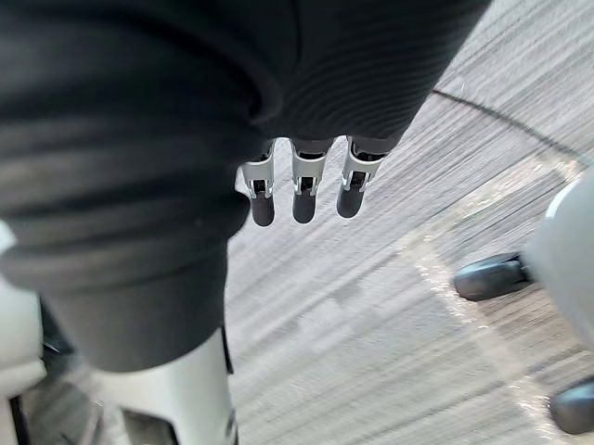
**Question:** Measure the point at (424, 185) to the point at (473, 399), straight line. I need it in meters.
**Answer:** 0.395

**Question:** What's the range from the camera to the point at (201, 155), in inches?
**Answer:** 1.9

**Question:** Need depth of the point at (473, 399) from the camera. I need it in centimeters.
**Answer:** 49.5

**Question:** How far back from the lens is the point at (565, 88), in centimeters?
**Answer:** 45.5

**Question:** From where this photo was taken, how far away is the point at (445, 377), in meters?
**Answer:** 0.518

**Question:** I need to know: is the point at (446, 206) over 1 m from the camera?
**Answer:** Nope

